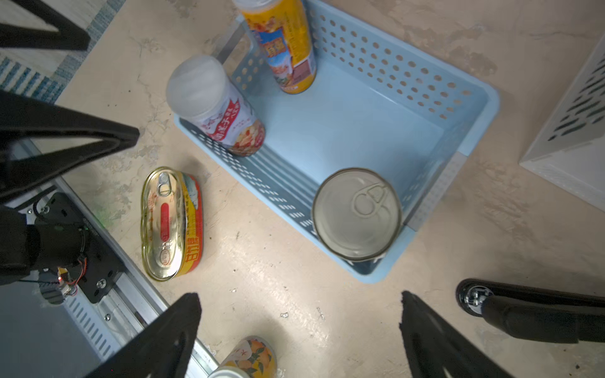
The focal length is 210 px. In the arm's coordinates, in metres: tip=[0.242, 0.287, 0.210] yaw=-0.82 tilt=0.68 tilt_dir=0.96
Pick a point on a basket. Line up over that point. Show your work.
Basket: pixel (391, 113)
Going straight down, the gripper lands at: (324, 258)
Error right in the image ≈ 0.098 m
Error up in the image ≈ 0.186 m
Image right, in the arm's axes = (cos(yaw), sin(yaw)) = (cos(-0.82), sin(-0.82)) = (0.682, -0.731)
Image up, in the arm's axes = (-sin(yaw), cos(yaw)) = (0.731, 0.682)
Move = error right × image right + error up × image up = 0.098 × (0.682, -0.731) + 0.186 × (0.731, 0.682) = (0.203, 0.055) m
Target = tip + move = (0.242, 0.287) + (0.203, 0.055) = (0.445, 0.342) m
Distance to move = √(0.203² + 0.055²) = 0.210 m
Lined up before the move (within 0.02 m)? 0.210 ≥ 0.02, so no
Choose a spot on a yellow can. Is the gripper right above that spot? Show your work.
Yellow can: pixel (276, 19)
Going straight down, the gripper lands at: (324, 258)
Error right in the image ≈ -0.036 m
Error up in the image ≈ 0.225 m
Image right, in the arm's axes = (cos(yaw), sin(yaw)) = (cos(-0.82), sin(-0.82)) = (0.682, -0.731)
Image up, in the arm's axes = (-sin(yaw), cos(yaw)) = (0.731, 0.682)
Move = error right × image right + error up × image up = -0.036 × (0.682, -0.731) + 0.225 × (0.731, 0.682) = (0.140, 0.180) m
Target = tip + move = (0.242, 0.287) + (0.140, 0.180) = (0.382, 0.467) m
Distance to move = √(0.140² + 0.180²) = 0.228 m
Lined up (within 0.02 m)? 0.228 ≥ 0.02, so no
